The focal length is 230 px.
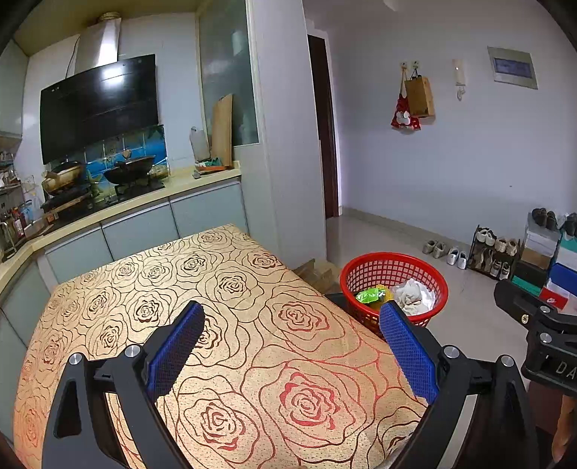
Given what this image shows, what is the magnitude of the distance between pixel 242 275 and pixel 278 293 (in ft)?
0.310

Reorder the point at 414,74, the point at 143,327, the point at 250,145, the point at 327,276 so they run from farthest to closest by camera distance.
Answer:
the point at 414,74 > the point at 327,276 > the point at 250,145 > the point at 143,327

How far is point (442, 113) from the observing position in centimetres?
130.3

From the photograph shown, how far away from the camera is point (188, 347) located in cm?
8.5

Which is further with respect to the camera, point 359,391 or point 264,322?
point 264,322

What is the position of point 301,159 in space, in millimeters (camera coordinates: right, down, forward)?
(58, -344, 1020)

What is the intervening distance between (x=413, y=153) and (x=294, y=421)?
202.9 cm

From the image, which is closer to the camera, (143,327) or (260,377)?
(260,377)

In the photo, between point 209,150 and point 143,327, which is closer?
point 143,327

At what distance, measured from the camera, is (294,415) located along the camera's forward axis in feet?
0.598

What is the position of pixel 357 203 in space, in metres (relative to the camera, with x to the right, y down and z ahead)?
(0.741, -0.338, 2.388)

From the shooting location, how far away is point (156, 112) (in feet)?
3.721

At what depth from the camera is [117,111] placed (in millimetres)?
970

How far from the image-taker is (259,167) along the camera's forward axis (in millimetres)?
982

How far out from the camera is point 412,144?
1.643 m

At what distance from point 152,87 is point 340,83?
1.763m

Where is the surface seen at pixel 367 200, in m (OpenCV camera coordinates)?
(0.816, -0.357, 2.268)

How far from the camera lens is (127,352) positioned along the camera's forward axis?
6.1 centimetres

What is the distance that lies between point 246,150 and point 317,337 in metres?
0.941

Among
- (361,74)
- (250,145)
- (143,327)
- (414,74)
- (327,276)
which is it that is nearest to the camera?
(143,327)

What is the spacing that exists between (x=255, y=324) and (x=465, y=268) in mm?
1713

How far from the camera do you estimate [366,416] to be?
0.553 feet

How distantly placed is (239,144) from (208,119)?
1.735ft
